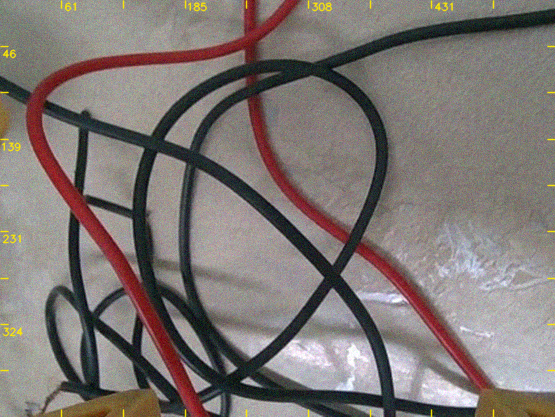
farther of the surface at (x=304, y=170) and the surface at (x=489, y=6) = The surface at (x=304, y=170)
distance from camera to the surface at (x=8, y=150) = 213 millimeters
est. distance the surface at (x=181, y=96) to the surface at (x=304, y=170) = 49 millimeters
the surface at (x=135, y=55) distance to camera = 171 millimeters
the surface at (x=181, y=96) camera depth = 170 millimeters
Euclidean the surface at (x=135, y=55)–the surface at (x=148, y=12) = 14 millimeters
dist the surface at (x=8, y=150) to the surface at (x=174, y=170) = 82 millimeters
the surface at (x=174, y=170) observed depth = 175 millimeters
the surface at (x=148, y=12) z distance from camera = 171 millimeters
